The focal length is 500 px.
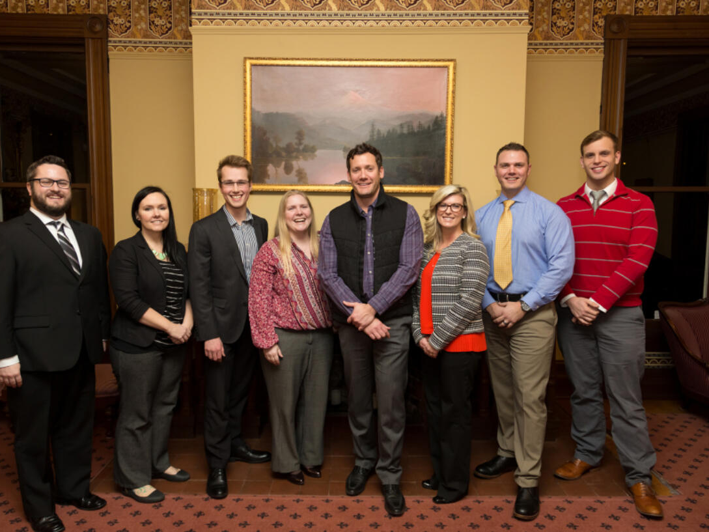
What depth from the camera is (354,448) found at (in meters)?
2.81

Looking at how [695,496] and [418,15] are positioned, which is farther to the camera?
[418,15]

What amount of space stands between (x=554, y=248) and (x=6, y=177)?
462cm

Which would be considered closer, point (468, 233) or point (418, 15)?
point (468, 233)

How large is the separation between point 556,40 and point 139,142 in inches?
145

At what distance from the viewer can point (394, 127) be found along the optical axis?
13.3 ft

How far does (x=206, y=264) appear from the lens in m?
2.71

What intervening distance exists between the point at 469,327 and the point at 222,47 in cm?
292

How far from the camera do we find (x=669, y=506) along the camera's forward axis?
8.98ft

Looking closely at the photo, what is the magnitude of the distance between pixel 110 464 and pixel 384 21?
12.3ft

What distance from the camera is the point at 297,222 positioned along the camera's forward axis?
2.67 m

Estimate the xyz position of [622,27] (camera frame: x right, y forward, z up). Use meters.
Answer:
(2.25, 4.28, 2.00)

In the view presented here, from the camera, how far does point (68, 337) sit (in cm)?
235

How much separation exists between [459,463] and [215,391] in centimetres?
138

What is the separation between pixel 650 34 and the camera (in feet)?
14.2

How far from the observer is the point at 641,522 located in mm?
2583

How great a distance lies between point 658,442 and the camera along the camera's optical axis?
3.56m

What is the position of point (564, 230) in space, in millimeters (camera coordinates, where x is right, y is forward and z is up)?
(1096, 2665, 184)

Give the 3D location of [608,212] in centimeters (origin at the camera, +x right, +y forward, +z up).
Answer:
(138, 278, 29)

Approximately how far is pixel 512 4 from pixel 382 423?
10.9 ft

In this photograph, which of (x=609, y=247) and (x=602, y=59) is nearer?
(x=609, y=247)
